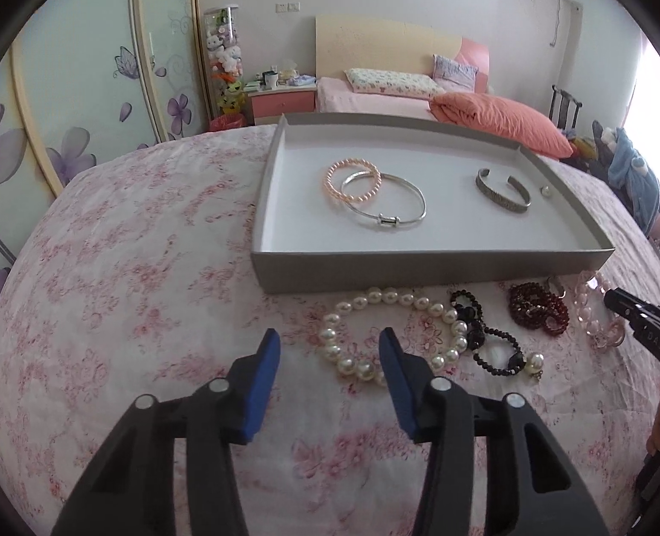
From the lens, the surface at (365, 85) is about 1.357 m away.
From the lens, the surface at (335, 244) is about 0.173 m away.
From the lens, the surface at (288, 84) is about 1.499 m away.
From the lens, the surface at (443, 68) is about 1.463 m away.
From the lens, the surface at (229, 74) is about 1.406 m away.
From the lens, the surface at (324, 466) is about 0.092 m away.
